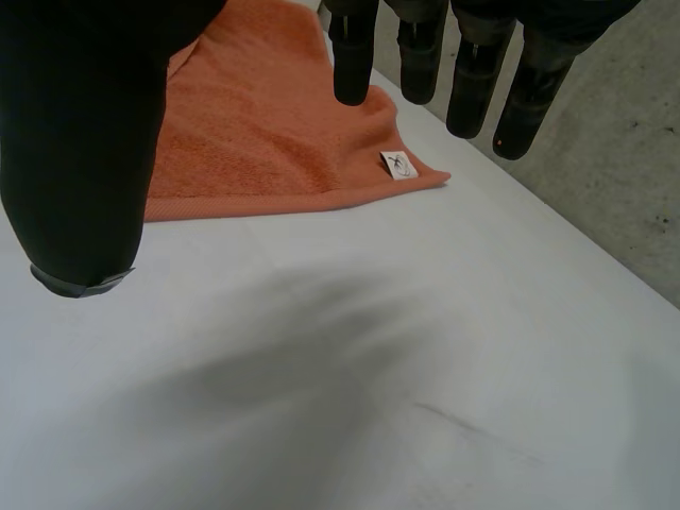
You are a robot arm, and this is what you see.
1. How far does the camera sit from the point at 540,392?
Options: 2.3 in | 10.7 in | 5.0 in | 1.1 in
10.7 in
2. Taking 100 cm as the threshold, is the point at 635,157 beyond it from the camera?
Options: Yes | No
No
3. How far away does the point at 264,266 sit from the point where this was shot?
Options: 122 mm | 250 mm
250 mm
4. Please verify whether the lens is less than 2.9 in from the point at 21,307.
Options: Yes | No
No
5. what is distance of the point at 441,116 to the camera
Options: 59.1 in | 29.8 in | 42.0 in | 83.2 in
29.8 in
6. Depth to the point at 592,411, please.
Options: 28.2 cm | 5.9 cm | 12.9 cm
28.2 cm
